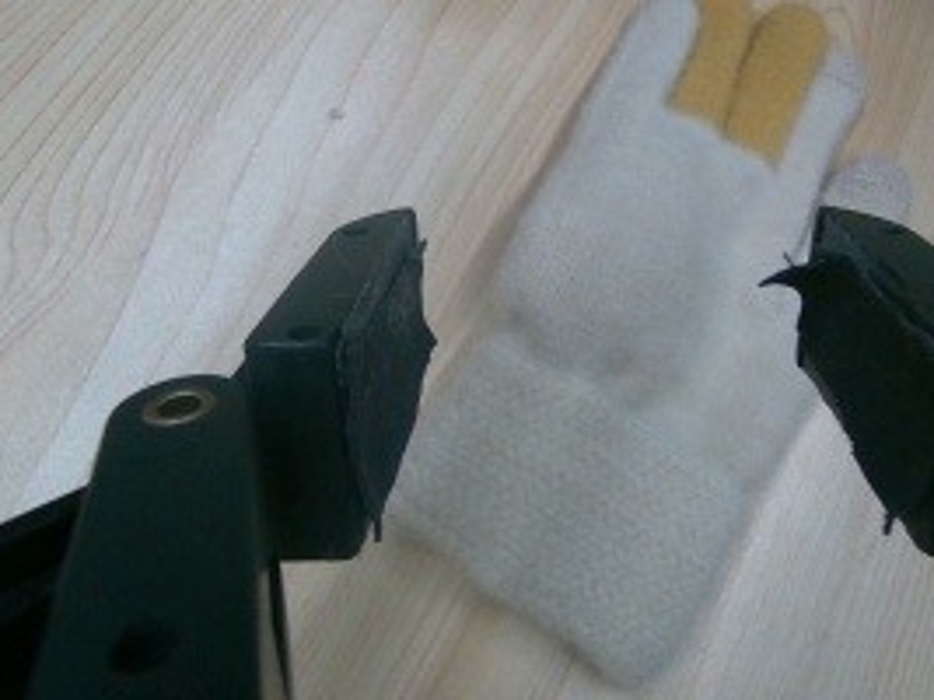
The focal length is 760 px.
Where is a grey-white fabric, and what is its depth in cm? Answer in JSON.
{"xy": [620, 407], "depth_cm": 17.9}
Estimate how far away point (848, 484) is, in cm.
20.0
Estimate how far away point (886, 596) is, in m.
0.191
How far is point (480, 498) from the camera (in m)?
0.167
